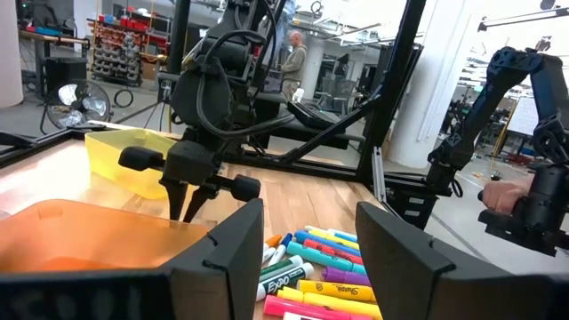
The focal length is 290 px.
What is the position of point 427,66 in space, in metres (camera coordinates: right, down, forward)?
(1.959, -1.348, 3.996)

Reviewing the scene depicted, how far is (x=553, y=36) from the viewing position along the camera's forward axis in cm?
412.8

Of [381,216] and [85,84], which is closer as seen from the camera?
[381,216]

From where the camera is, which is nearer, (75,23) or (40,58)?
(40,58)

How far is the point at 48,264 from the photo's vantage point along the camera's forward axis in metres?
0.298

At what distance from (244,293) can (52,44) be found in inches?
193.98

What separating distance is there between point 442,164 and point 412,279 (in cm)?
84.8

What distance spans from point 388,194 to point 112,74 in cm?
483.0

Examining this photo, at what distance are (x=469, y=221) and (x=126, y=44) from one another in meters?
5.102

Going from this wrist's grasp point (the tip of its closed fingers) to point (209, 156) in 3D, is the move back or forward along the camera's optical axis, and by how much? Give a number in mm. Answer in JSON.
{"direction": "forward", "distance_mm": 237}

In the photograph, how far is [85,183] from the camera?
0.483 meters

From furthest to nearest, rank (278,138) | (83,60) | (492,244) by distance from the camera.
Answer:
(83,60), (492,244), (278,138)

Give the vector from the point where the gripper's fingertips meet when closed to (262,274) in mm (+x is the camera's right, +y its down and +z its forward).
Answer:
(-39, 115, 235)

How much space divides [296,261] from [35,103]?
14.669 feet

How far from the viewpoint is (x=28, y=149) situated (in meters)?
0.522

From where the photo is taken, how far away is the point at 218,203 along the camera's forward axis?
0.517m

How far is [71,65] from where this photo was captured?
3464 mm

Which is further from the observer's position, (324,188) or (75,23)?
(75,23)

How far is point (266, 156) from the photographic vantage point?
77.5cm

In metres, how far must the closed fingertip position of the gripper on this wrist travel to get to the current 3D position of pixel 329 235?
0.359

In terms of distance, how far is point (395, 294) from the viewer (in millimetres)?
77

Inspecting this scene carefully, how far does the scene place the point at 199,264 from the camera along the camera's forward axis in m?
0.060

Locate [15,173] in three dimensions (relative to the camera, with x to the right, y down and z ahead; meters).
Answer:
(-0.443, 0.018, 0.465)

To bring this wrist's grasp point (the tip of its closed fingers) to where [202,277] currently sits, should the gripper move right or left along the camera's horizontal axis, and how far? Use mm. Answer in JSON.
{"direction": "left", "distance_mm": 24}

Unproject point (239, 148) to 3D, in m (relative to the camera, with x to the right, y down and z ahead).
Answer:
(-0.122, -0.038, 0.741)

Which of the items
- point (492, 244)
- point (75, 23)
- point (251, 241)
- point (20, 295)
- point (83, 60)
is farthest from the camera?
point (75, 23)

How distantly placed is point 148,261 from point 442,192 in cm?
80.1
